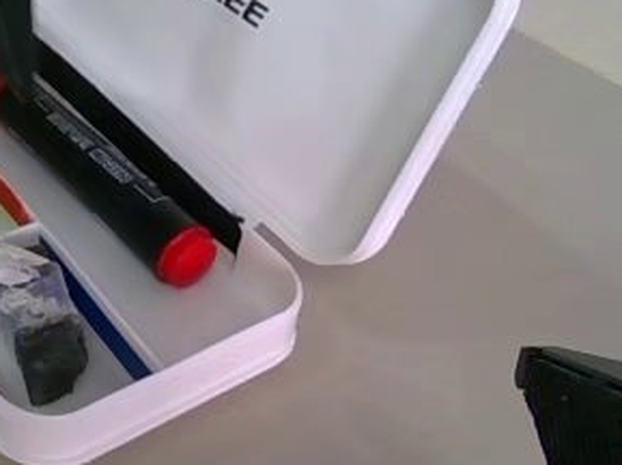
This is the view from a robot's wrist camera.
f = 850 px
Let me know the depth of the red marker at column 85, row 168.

approx. 0.242 metres

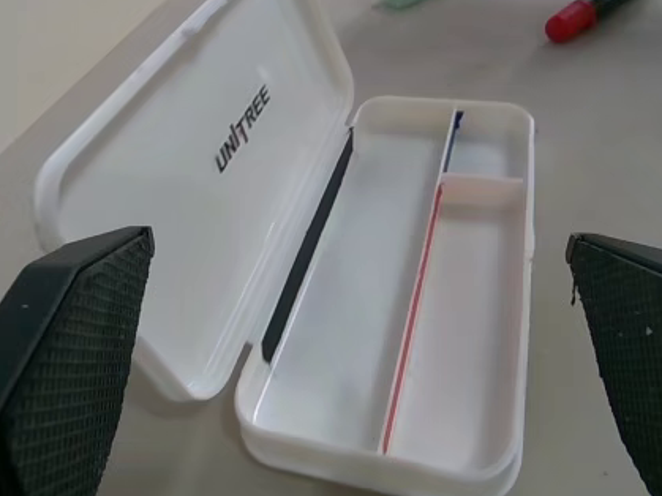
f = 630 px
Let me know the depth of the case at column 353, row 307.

approx. 0.209 metres

